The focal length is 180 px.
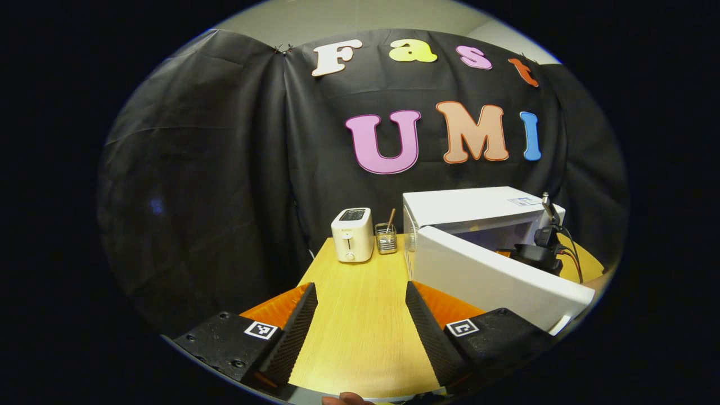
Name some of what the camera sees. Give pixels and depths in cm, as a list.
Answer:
- desk (360, 315): 34.7 cm
- wooden stick (391, 217): 66.3 cm

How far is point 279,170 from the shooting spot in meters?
0.704

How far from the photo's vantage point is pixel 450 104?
564 millimetres

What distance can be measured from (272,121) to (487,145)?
0.918 m

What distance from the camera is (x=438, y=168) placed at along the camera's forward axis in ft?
2.152

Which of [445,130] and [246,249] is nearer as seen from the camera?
[246,249]

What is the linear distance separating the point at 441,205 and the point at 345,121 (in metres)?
0.557

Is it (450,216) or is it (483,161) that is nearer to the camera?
(450,216)

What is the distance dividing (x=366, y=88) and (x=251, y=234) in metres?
0.797

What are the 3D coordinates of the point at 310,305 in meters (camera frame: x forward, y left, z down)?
(0.117, 0.039, 0.088)

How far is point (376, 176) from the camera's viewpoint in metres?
0.717

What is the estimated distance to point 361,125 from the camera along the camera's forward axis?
0.670 meters

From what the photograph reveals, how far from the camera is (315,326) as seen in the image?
1.019ft

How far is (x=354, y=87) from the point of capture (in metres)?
0.624

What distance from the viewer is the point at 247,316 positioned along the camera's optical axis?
0.074 meters

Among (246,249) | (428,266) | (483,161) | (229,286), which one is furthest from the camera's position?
(483,161)

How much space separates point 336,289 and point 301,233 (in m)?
0.444

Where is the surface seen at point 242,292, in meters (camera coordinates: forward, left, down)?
(0.426, 0.383, 0.316)
